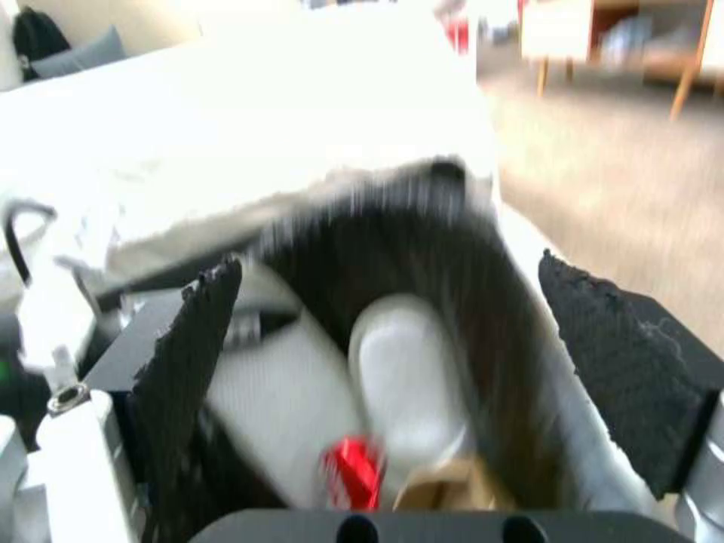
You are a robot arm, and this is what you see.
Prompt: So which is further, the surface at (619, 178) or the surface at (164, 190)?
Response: surface at (619, 178)

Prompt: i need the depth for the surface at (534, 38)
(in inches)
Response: 81.6

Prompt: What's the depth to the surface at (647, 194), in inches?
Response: 45.6

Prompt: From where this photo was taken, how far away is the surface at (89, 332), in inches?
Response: 8.2

